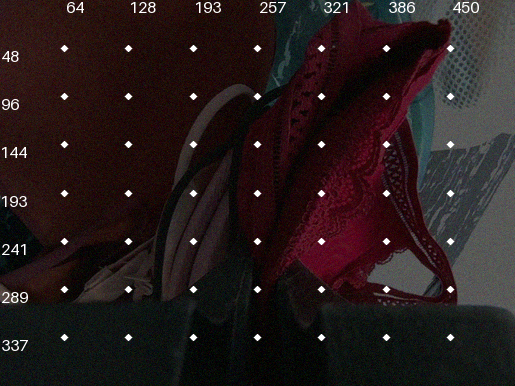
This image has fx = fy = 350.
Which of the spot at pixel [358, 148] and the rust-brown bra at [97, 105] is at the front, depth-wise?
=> Between the spot at pixel [358, 148] and the rust-brown bra at [97, 105], the one that comes first in depth is the spot at pixel [358, 148].
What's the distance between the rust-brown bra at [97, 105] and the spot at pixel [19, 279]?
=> A straight line from the rust-brown bra at [97, 105] to the spot at pixel [19, 279] would be 75 mm long.
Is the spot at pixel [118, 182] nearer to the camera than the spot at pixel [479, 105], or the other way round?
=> Of the spot at pixel [479, 105] and the spot at pixel [118, 182], the camera is closer to the spot at pixel [118, 182].
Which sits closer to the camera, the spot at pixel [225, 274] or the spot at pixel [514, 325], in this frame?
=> From the camera's viewpoint, the closer of the spot at pixel [225, 274] and the spot at pixel [514, 325] is the spot at pixel [514, 325].
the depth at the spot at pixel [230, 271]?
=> The spot at pixel [230, 271] appears at a camera distance of 97 mm.
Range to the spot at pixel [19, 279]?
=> The distance between the lens and the spot at pixel [19, 279] is 138 mm.
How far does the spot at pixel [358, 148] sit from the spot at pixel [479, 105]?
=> The spot at pixel [358, 148] lies at a distance from the spot at pixel [479, 105] of about 180 mm.
